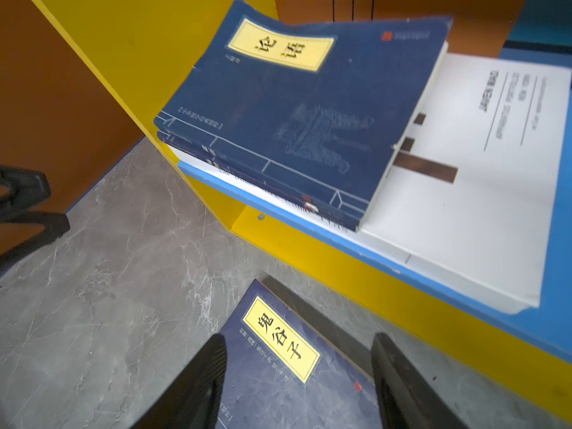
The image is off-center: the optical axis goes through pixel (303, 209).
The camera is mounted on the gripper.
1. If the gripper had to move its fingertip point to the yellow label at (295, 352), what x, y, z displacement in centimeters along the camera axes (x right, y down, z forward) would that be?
(-0.1, 8.7, 15.0)
